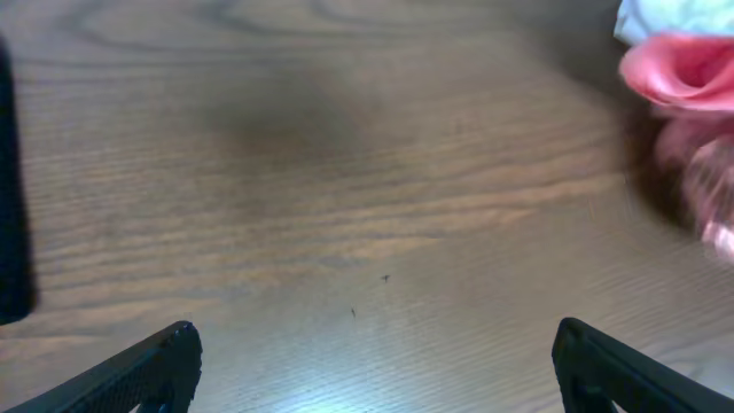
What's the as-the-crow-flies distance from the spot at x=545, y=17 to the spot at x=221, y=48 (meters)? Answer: 0.338
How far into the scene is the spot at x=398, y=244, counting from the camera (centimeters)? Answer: 31.5
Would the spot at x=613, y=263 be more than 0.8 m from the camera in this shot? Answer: no
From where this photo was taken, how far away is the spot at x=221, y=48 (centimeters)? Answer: 32.4
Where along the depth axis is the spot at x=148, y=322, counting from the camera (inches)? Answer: 10.5
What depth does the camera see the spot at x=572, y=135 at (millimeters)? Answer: 376
